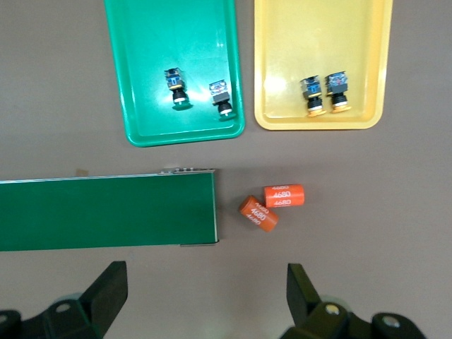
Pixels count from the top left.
lateral gap to the orange cylinder at [251, 208]: 2.6 inches to the right
depth reading for the orange cylinder at [251, 208]: 23.3 inches
